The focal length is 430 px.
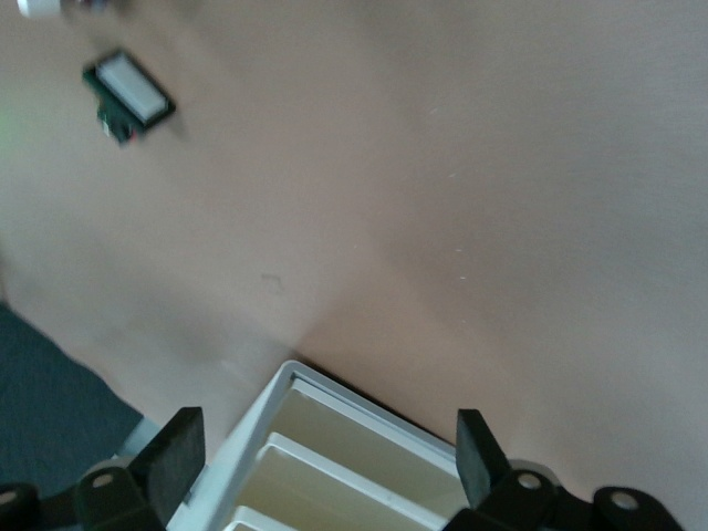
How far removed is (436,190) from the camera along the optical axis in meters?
0.281

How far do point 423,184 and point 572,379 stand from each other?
8.51 inches

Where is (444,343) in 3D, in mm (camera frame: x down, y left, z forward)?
(65, -76, 378)

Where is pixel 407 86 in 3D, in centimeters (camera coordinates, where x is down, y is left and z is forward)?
(-10.4, -2.8, 24.3)

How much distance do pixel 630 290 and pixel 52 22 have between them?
16.84 inches

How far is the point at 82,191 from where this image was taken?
1.301 feet

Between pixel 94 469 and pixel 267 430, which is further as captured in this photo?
pixel 267 430

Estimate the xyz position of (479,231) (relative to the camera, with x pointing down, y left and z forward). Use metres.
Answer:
(-0.026, -0.083, 0.292)

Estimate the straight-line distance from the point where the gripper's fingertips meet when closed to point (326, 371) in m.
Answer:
0.309

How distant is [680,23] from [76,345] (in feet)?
2.481

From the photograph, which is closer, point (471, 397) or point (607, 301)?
point (607, 301)

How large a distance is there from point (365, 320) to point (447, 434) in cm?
18.6

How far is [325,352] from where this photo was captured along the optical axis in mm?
445

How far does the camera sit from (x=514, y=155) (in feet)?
0.819

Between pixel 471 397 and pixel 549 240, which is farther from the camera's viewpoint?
pixel 471 397

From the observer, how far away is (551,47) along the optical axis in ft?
0.684

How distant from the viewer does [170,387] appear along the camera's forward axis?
2.059 feet

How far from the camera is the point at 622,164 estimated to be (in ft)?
0.767

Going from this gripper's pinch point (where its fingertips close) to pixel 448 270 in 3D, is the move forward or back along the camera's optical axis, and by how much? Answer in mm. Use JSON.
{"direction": "forward", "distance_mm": 159}

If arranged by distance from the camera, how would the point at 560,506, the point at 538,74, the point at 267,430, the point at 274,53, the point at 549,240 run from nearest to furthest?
the point at 560,506
the point at 538,74
the point at 274,53
the point at 549,240
the point at 267,430

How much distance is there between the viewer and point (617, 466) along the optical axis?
0.416 m

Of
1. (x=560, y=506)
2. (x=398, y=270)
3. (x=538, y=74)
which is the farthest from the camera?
(x=398, y=270)

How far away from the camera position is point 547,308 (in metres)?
0.317

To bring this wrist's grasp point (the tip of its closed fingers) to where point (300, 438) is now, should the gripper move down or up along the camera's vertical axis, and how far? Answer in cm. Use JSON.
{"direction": "down", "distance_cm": 10.4}

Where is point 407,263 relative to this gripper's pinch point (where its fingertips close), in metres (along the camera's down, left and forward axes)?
(-0.067, -0.049, 0.167)

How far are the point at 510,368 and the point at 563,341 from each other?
0.189ft

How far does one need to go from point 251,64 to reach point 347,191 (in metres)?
0.101
